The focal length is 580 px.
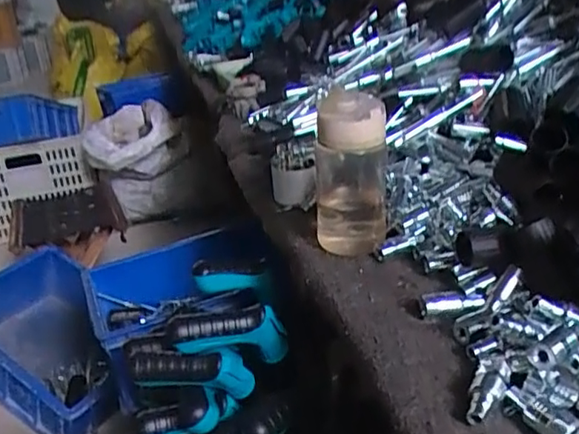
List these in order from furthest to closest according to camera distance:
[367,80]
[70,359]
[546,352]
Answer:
[70,359], [367,80], [546,352]

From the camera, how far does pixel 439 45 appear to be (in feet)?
2.734

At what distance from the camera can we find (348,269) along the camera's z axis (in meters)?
0.569

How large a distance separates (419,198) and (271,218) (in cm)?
19.1

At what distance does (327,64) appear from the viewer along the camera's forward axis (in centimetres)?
103.7

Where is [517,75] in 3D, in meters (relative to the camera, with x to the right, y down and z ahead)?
(0.284, -0.177, 0.726)

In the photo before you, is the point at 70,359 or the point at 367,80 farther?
the point at 70,359

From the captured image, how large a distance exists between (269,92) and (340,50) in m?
0.152

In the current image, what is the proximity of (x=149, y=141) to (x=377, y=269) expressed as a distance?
149.3 cm

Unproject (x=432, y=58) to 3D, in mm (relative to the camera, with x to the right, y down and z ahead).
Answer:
(197, -218, 805)

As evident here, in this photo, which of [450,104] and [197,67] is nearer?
[450,104]

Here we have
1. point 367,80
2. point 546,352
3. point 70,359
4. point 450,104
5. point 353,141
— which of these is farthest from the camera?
point 70,359

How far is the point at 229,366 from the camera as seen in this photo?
0.633m

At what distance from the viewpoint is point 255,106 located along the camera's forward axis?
105.5cm

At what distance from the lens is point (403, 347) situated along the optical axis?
18.01 inches

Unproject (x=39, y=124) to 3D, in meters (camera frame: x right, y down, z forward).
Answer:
(-1.155, -0.430, 2.698)

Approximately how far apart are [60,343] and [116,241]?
0.296m

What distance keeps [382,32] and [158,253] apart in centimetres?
56.4

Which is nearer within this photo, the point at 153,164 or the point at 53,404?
the point at 53,404

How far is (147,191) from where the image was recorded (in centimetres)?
214.2

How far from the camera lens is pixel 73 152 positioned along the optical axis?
2240 mm

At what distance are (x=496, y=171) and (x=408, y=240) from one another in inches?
4.58

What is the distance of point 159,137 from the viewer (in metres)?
1.912
